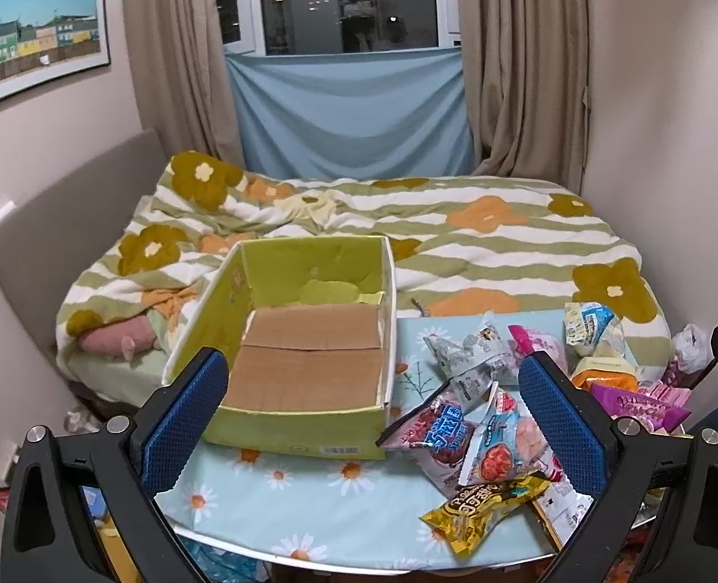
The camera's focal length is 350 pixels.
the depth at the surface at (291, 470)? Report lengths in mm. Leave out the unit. 380
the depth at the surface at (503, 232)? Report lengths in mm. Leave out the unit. 1054
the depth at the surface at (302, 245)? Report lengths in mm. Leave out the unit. 559
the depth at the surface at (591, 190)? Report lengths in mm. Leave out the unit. 1312
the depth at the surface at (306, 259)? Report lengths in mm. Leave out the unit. 570
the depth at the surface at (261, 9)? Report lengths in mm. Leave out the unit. 1208
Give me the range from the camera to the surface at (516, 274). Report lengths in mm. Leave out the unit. 904
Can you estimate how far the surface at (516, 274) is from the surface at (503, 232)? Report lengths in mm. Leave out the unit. 213
